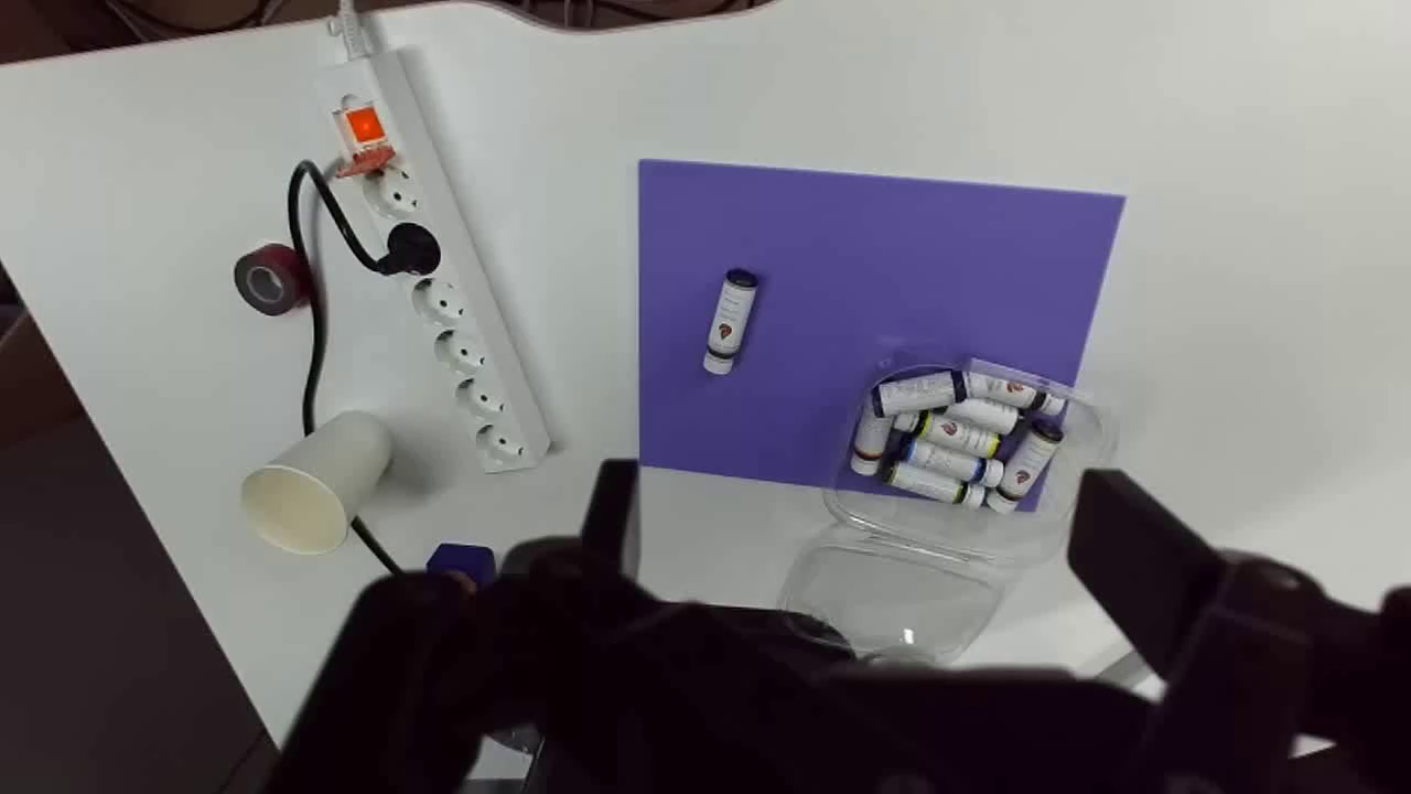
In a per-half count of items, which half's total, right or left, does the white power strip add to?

Left

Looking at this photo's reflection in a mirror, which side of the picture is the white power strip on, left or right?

Right

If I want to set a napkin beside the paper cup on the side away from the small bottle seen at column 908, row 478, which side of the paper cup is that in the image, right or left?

Left

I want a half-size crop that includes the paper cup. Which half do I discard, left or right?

Right

